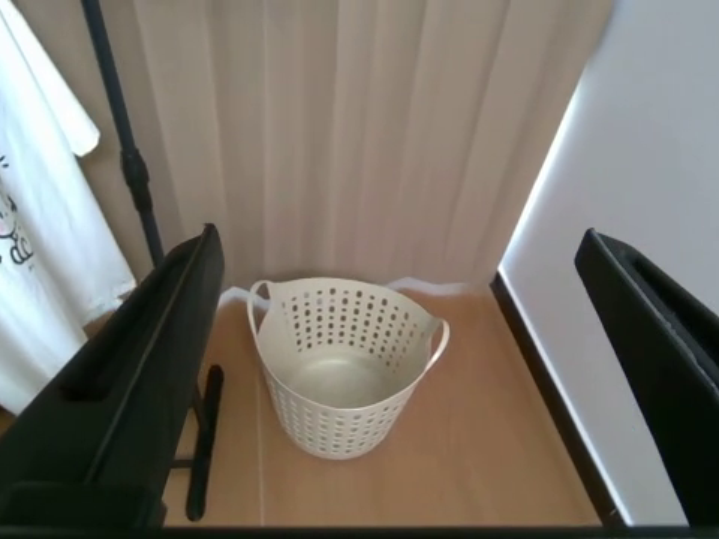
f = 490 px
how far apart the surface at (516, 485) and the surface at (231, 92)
120.7cm

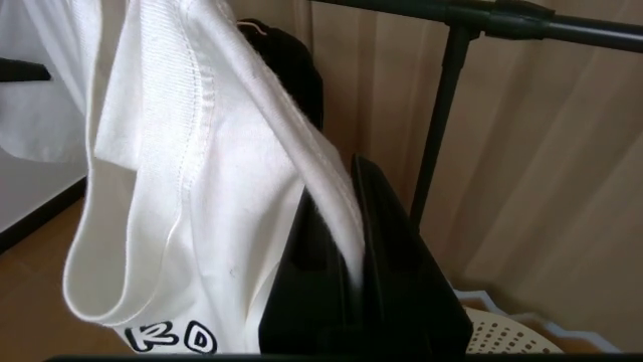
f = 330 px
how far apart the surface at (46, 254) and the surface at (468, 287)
190.6cm

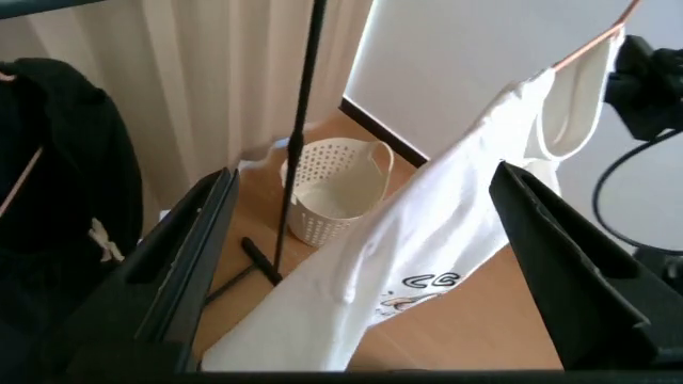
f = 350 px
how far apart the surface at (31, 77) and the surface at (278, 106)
107.2cm

